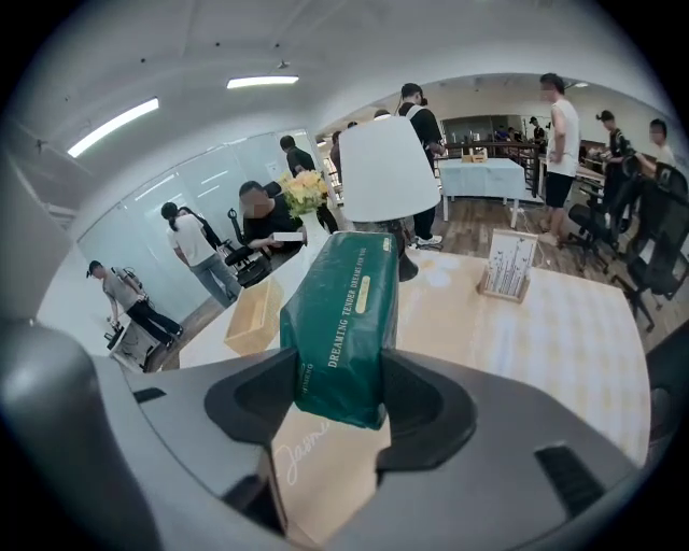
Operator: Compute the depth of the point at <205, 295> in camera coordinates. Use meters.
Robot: Close to 2.534 m.
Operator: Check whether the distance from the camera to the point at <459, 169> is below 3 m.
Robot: Yes
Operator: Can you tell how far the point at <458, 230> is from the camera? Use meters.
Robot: I'd estimate 1.753 m.
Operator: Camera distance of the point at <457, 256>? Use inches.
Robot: About 16.4 in from the camera.
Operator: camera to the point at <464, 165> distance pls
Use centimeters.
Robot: Estimated at 145.0 cm.
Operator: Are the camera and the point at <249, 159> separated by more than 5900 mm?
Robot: No
